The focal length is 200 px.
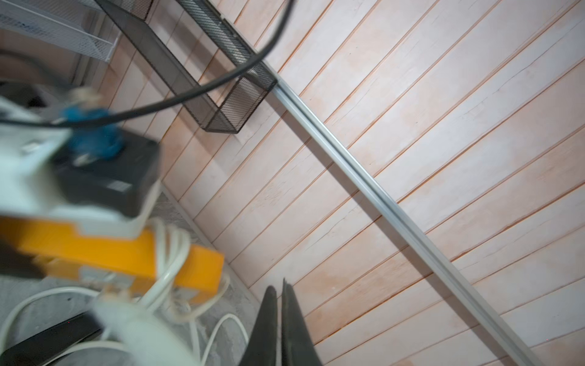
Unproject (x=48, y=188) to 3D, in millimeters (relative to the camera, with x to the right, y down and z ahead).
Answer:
(-94, 3, 82)

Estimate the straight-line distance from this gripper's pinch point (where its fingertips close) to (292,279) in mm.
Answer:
440

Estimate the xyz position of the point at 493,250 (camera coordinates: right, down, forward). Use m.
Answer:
(0.384, 0.118, 0.368)

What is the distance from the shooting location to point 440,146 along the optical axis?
1.205 feet

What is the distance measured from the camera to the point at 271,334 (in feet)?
0.212

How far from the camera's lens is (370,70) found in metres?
0.385

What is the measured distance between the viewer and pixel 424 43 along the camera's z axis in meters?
0.352

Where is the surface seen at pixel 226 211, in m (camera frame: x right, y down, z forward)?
(-0.139, 0.073, 0.522)

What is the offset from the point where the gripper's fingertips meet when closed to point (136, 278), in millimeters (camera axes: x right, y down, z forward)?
(-105, 15, 52)

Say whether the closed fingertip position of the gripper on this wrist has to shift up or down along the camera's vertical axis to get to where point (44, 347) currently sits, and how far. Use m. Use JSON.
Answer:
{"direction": "down", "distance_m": 0.120}

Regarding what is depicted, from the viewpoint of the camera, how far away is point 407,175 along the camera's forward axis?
392 mm

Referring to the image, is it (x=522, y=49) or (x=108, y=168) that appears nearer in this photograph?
(x=108, y=168)

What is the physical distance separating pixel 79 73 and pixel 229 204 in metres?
0.530

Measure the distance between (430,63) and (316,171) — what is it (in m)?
0.266

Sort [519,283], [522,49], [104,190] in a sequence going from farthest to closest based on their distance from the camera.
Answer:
1. [519,283]
2. [522,49]
3. [104,190]

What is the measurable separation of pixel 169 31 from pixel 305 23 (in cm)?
32.4

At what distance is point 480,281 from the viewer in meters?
0.380

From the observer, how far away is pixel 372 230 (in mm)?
429

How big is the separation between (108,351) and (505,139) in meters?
0.673

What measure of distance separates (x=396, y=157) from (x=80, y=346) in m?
0.554

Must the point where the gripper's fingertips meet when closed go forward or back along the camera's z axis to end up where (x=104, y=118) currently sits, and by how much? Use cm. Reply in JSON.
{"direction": "back", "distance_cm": 1.9}

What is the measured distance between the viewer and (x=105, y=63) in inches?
21.88

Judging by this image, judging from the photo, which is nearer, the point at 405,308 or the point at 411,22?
the point at 411,22

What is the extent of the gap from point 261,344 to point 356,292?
1.543 ft

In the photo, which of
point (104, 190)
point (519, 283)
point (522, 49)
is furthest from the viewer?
point (519, 283)

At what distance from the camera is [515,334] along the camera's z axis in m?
0.343

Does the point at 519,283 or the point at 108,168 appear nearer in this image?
the point at 108,168
